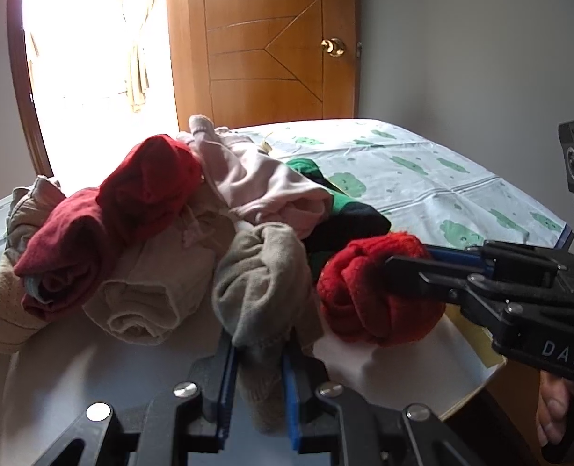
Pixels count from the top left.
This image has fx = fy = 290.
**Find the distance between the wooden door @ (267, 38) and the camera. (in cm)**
86.3 centimetres.

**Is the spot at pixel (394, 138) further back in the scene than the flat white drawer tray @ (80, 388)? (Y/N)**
Y.

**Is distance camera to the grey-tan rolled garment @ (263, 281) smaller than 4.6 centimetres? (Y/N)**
N.

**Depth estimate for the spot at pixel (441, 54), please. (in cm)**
64.4 centimetres.

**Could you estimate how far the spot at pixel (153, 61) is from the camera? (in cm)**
224.1 centimetres.

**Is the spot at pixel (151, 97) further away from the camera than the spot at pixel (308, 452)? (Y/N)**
Y.

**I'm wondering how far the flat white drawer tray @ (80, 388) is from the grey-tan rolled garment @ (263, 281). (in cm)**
13.0 centimetres.

